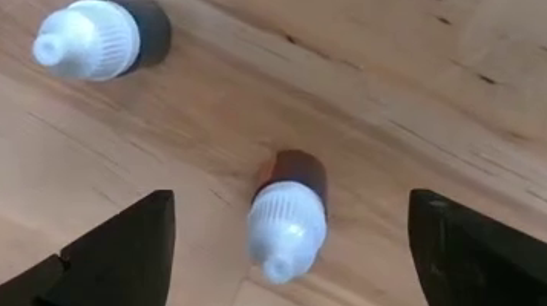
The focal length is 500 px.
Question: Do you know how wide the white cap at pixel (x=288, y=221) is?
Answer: 0.016 meters

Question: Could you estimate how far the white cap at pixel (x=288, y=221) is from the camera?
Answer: 0.104 meters

